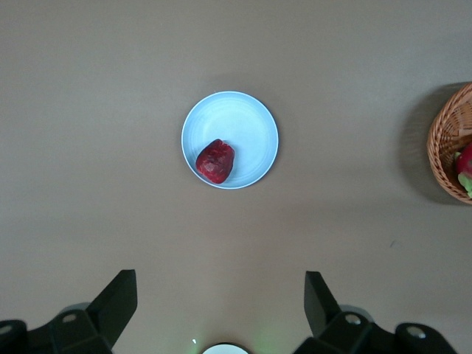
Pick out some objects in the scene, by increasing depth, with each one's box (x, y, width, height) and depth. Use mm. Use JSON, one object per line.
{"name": "dark red fruit", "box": [195, 139, 40, 45], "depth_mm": 548}
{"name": "brown wicker basket", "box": [427, 83, 45, 121], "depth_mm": 552}
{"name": "light blue plate", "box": [181, 91, 98, 98], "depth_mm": 595}

